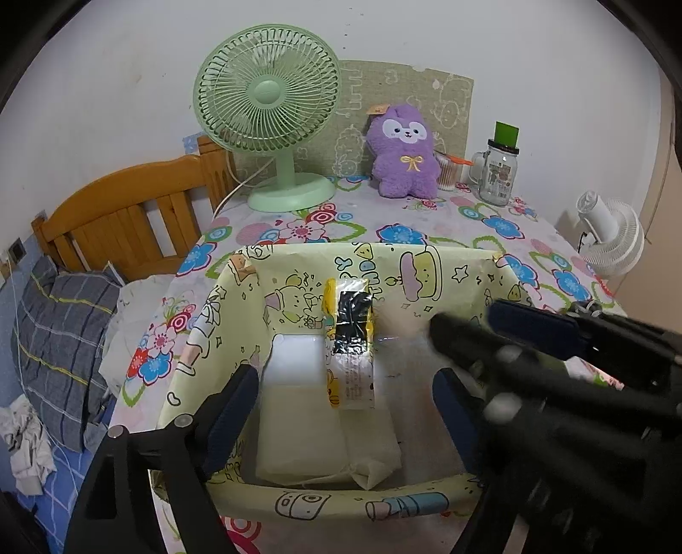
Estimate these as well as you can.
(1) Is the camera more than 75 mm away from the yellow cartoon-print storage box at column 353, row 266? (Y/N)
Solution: Y
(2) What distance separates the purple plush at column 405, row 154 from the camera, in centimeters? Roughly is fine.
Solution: Somewhere near 43 cm.
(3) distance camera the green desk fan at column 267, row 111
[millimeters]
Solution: I'd say 278 mm.
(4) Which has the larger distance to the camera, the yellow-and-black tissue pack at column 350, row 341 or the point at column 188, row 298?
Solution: I think the point at column 188, row 298.
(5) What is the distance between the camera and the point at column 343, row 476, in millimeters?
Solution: Somewhere near 123 mm.
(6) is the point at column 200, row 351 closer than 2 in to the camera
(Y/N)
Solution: N
